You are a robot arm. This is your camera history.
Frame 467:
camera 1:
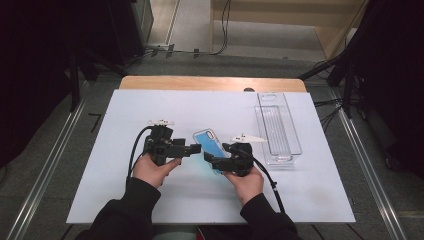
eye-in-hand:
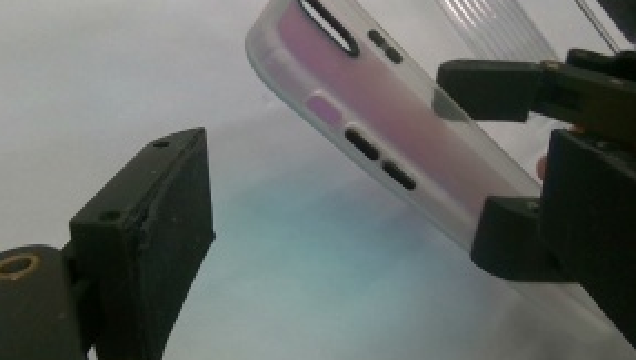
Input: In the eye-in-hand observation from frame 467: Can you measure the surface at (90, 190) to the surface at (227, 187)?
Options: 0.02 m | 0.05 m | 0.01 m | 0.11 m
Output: 0.05 m
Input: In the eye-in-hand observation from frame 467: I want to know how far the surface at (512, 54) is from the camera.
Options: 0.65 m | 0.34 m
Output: 0.34 m
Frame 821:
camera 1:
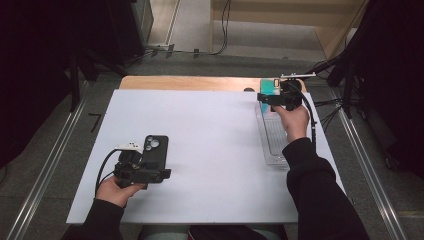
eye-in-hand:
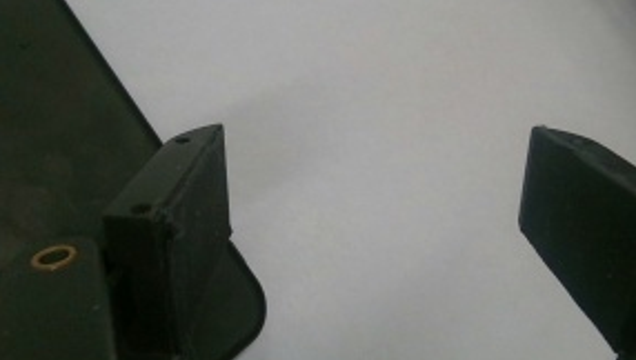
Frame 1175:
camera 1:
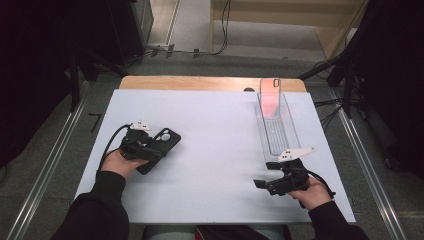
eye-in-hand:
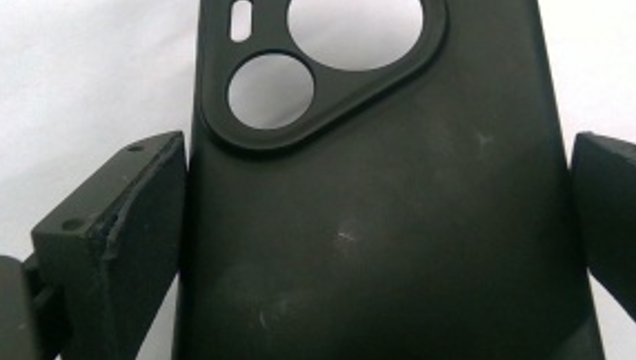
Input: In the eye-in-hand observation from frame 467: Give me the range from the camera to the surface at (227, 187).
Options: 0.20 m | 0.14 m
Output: 0.20 m
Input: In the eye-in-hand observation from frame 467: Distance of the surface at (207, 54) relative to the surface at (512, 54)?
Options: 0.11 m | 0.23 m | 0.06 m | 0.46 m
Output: 0.23 m
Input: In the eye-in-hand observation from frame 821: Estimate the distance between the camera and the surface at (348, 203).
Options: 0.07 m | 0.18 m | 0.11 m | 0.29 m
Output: 0.18 m
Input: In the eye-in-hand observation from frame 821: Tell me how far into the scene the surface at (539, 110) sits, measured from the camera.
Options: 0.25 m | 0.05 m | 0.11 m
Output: 0.25 m
